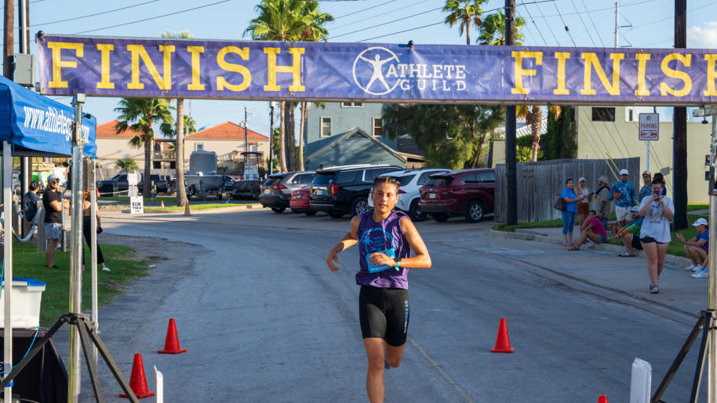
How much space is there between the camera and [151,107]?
5890 centimetres

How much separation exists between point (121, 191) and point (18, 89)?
2278 inches

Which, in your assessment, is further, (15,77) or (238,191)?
(238,191)

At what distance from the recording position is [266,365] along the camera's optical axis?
855 cm

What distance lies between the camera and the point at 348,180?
3218 centimetres

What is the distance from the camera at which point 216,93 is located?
1022 centimetres

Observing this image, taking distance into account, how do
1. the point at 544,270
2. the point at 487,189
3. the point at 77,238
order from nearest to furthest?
the point at 77,238 → the point at 544,270 → the point at 487,189

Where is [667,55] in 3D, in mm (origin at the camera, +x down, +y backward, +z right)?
(-1810, -10950, 3826)

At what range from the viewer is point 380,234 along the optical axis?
250 inches

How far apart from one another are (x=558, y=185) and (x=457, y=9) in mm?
29451

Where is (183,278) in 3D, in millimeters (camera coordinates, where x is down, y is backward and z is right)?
(1401, -16248, -3172)

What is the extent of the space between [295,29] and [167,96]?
42362mm

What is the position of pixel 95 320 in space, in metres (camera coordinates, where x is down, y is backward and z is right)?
(0.80, -6.06, -1.77)

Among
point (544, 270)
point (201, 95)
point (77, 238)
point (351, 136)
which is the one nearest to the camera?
point (77, 238)

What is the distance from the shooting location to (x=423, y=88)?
10755 millimetres

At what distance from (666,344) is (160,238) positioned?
18.3 metres

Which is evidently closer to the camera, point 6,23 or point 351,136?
point 6,23

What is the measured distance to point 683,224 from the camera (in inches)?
876

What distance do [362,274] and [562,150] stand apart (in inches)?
1389

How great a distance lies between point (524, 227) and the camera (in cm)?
2547

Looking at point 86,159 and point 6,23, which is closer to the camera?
point 86,159

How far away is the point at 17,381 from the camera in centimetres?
624

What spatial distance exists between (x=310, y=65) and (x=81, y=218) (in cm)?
486
